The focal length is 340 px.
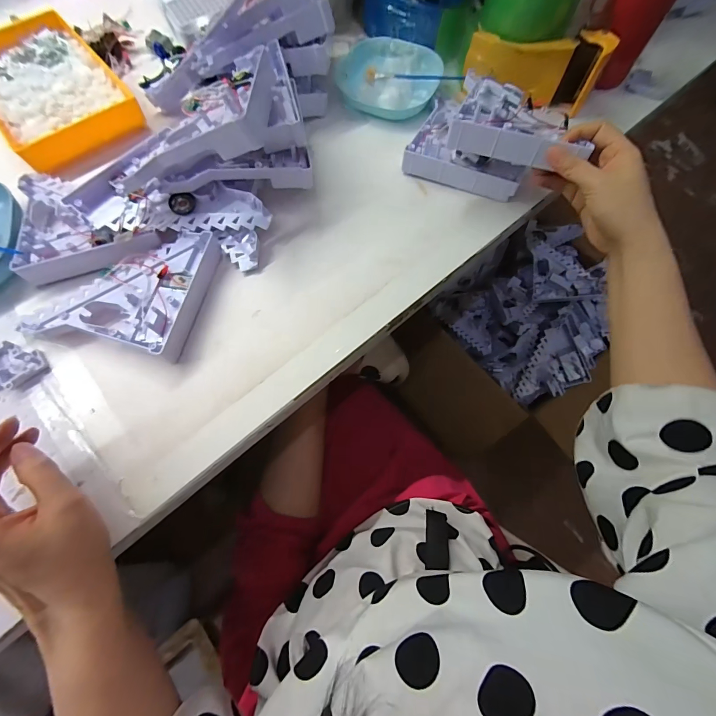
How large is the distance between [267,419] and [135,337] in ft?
0.469

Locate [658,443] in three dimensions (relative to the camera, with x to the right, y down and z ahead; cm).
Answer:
(26.4, 7.5, 30.1)

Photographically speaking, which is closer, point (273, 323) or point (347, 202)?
point (273, 323)

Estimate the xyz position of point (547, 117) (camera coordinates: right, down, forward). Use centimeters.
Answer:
(20.4, -25.9, 36.9)

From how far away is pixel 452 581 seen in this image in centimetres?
26.6

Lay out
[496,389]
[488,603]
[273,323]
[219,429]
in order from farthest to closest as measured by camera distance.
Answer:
[496,389] → [273,323] → [219,429] → [488,603]

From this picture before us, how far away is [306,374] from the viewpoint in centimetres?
32.8

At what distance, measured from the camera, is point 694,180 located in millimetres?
1367

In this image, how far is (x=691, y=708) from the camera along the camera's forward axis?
0.145 m

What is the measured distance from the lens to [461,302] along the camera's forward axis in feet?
2.610

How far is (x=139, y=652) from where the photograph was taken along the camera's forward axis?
26.6cm

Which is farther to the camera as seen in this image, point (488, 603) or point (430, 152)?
point (430, 152)

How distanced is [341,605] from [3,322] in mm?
441

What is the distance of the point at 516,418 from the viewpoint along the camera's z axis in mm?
704

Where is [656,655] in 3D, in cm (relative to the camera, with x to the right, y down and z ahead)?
(14.0, 13.9, 16.0)

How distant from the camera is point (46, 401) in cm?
31.5

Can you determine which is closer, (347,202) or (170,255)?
(170,255)

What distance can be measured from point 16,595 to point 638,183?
0.567 meters

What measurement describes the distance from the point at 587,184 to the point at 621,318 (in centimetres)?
13.2

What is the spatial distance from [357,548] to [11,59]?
777 mm

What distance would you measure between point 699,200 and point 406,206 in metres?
1.616

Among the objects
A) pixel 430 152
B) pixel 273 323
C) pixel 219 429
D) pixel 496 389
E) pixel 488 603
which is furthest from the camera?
pixel 496 389

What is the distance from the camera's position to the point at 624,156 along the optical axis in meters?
0.309
